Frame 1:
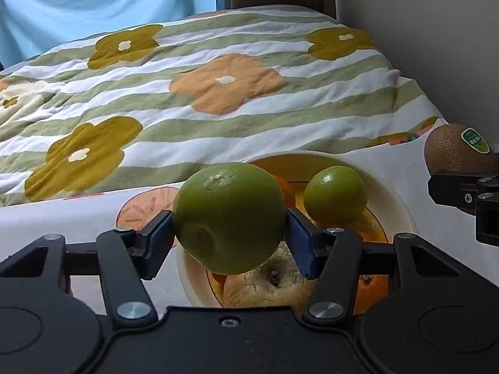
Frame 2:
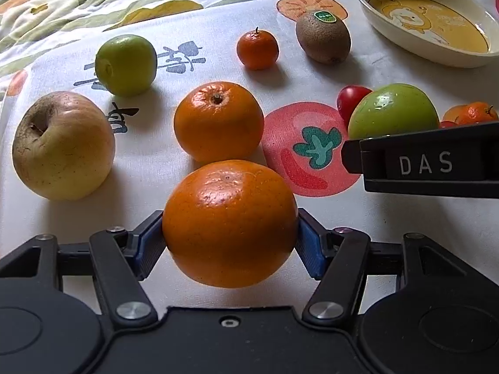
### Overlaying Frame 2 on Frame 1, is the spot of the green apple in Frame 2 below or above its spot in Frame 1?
above

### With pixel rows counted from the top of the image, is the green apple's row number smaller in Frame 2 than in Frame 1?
yes

